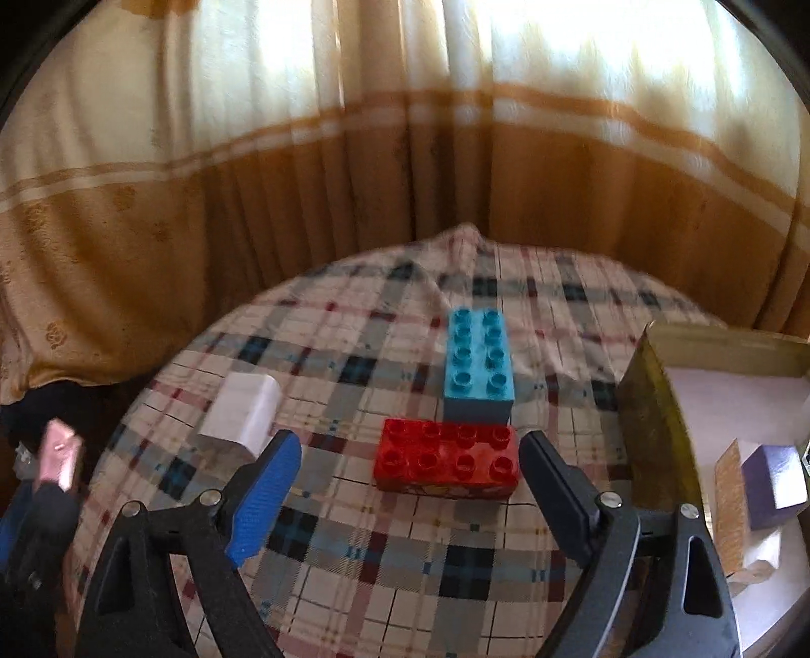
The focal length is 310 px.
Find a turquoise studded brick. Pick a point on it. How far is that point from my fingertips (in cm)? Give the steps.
Where the fingertips would meet: at (410, 434), depth ~ 12.9 cm
Turquoise studded brick: at (479, 384), depth ~ 13.4 cm
Ahead = object depth - fingertip depth = 13.4 - 12.9 = 0.5 cm
Right of the fingertips ~ 3.0 cm
Down from the fingertips ~ -2.1 cm
Straight-line distance = sqrt(ahead**2 + right**2 + down**2) = sqrt(0.5**2 + 3.0**2 + (-2.1)**2) = 3.7 cm
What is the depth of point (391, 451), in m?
0.131
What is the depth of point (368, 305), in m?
0.236
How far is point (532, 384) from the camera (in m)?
0.174
